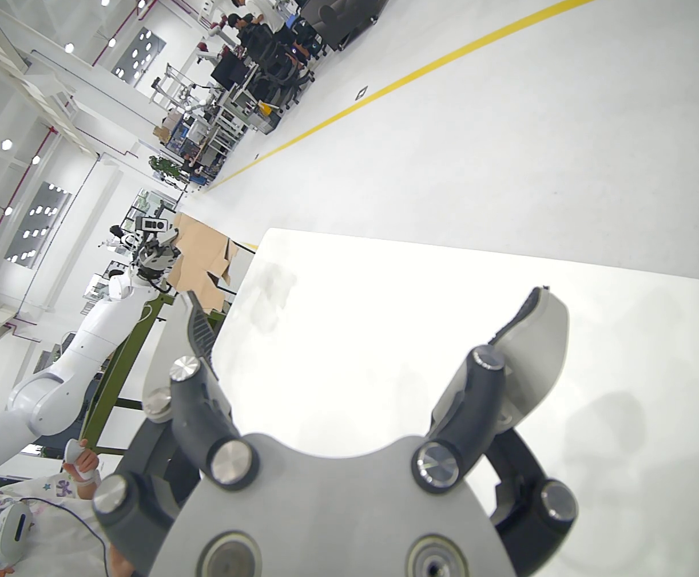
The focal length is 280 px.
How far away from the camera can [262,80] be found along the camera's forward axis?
350.1cm

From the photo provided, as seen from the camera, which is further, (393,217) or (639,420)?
(393,217)

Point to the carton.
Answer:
(202, 259)

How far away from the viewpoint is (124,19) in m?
4.078

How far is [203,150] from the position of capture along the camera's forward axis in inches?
179.90

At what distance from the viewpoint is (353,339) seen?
0.412m

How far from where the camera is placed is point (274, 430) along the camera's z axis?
0.476 m

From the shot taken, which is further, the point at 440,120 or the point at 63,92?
the point at 63,92

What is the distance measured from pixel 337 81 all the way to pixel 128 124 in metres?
4.096

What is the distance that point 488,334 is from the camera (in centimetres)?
27.2

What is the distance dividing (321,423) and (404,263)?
258 mm

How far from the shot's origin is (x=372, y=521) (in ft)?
0.176

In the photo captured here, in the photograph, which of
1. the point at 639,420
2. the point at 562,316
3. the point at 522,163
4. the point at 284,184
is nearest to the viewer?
the point at 562,316

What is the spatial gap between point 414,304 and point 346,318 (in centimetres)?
12.8

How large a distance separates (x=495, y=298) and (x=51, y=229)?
24.618 feet

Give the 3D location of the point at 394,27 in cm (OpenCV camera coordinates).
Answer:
(44.1, -255.7, 240.6)

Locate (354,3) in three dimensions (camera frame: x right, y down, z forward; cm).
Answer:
(5.1, -303.1, 256.6)

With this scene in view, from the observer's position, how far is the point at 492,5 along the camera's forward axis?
4.823 feet
